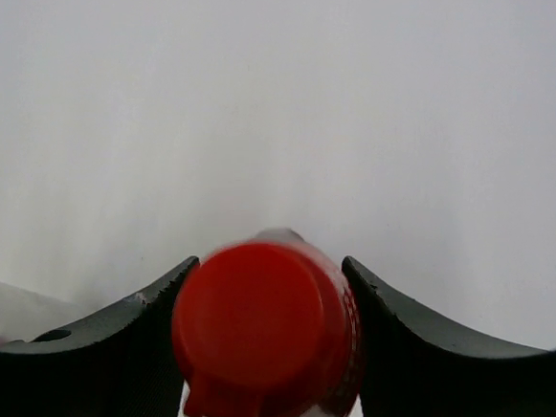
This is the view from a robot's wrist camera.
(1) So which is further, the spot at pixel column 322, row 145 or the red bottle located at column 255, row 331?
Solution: The spot at pixel column 322, row 145.
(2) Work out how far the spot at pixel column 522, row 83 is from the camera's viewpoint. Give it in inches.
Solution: 11.9 inches.
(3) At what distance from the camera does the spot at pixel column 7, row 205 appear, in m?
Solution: 0.290 metres.
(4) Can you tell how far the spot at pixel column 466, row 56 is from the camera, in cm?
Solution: 31.6 centimetres.
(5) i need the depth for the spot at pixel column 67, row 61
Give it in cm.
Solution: 34.0 centimetres.
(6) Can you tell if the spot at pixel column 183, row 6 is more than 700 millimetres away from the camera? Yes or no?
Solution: No.
